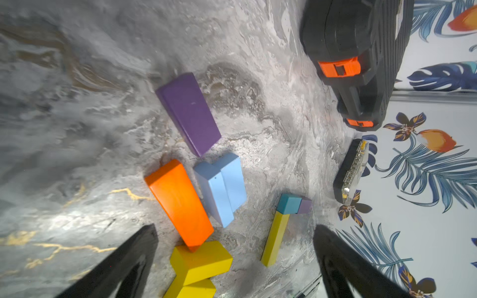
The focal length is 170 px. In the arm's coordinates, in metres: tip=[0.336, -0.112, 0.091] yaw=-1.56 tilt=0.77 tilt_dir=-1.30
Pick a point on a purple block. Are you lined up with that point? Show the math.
Purple block: at (181, 96)
Going straight down, the gripper lands at: (182, 188)
Gap right in the picture ≈ 0.007 m
Gap up in the picture ≈ 0.070 m
Picture right, in the arm's axes = (cos(yaw), sin(yaw)) = (cos(-1.56), sin(-1.56)) = (0.011, -1.000)
Picture up, in the arm's axes = (-sin(yaw), cos(yaw)) = (1.000, 0.011)
Move = gap right × picture right + gap up × picture up = 0.007 × (0.011, -1.000) + 0.070 × (1.000, 0.011) = (0.070, -0.006) m
Goal = tip + move = (0.336, -0.112) + (0.070, -0.006) = (0.406, -0.118) m
Distance to move = √(0.070² + (-0.006)²) = 0.070 m
Lined up (within 0.02 m)? 0.070 ≥ 0.02, so no
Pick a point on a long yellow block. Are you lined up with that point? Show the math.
Long yellow block: at (280, 219)
Going straight down, the gripper lands at: (182, 188)
Gap right in the picture ≈ 0.169 m
Gap up in the picture ≈ -0.129 m
Picture right, in the arm's axes = (cos(yaw), sin(yaw)) = (cos(-1.56), sin(-1.56)) = (0.011, -1.000)
Picture up, in the arm's axes = (-sin(yaw), cos(yaw)) = (1.000, 0.011)
Move = gap right × picture right + gap up × picture up = 0.169 × (0.011, -1.000) + (-0.129) × (1.000, 0.011) = (-0.127, -0.170) m
Goal = tip + move = (0.336, -0.112) + (-0.127, -0.170) = (0.209, -0.282) m
Distance to move = √((-0.127)² + (-0.170)²) = 0.212 m
Lined up (within 0.02 m)? 0.212 ≥ 0.02, so no
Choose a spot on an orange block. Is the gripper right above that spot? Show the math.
Orange block: at (169, 183)
Going straight down, the gripper lands at: (182, 188)
Gap right in the picture ≈ -0.009 m
Gap up in the picture ≈ 0.008 m
Picture right, in the arm's axes = (cos(yaw), sin(yaw)) = (cos(-1.56), sin(-1.56)) = (0.011, -1.000)
Picture up, in the arm's axes = (-sin(yaw), cos(yaw)) = (1.000, 0.011)
Move = gap right × picture right + gap up × picture up = -0.009 × (0.011, -1.000) + 0.008 × (1.000, 0.011) = (0.008, 0.009) m
Goal = tip + move = (0.336, -0.112) + (0.008, 0.009) = (0.344, -0.103) m
Distance to move = √(0.008² + 0.009²) = 0.012 m
Lined up (within 0.02 m)? 0.012 < 0.02, so yes
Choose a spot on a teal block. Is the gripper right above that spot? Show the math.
Teal block: at (289, 204)
Going straight down, the gripper lands at: (182, 188)
Gap right in the picture ≈ 0.188 m
Gap up in the picture ≈ -0.108 m
Picture right, in the arm's axes = (cos(yaw), sin(yaw)) = (cos(-1.56), sin(-1.56)) = (0.011, -1.000)
Picture up, in the arm's axes = (-sin(yaw), cos(yaw)) = (1.000, 0.011)
Move = gap right × picture right + gap up × picture up = 0.188 × (0.011, -1.000) + (-0.108) × (1.000, 0.011) = (-0.106, -0.189) m
Goal = tip + move = (0.336, -0.112) + (-0.106, -0.189) = (0.230, -0.301) m
Distance to move = √((-0.106)² + (-0.189)²) = 0.217 m
Lined up (within 0.02 m)? 0.217 ≥ 0.02, so no
